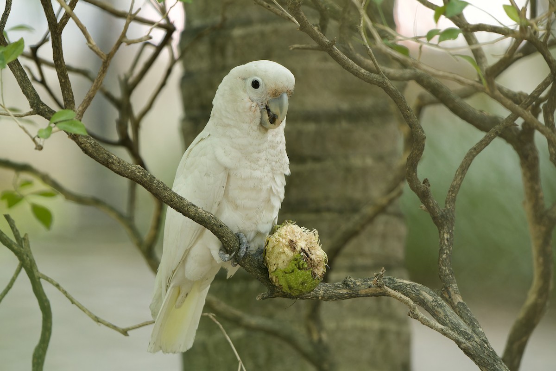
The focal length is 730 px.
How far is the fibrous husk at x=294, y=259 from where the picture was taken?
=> 69.1 centimeters
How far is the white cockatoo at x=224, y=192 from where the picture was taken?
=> 80.0 centimeters
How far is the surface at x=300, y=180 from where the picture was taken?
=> 107.6 centimeters
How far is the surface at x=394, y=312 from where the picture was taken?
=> 108.5 centimeters
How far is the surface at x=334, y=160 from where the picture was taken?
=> 106.8 centimeters
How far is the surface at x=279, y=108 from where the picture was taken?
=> 75.8 centimeters
